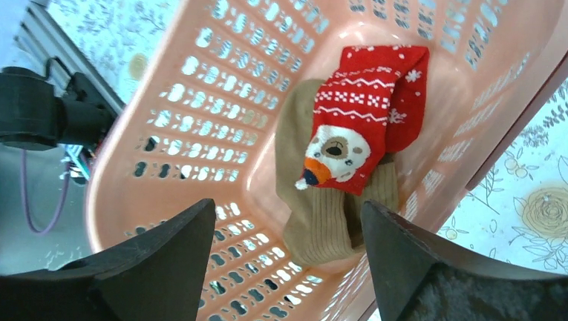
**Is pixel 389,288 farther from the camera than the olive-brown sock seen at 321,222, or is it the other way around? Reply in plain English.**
The olive-brown sock seen at 321,222 is farther.

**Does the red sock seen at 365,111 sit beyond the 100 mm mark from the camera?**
yes

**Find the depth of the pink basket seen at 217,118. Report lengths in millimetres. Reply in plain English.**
That's 283 mm.

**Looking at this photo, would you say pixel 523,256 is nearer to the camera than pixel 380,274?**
no

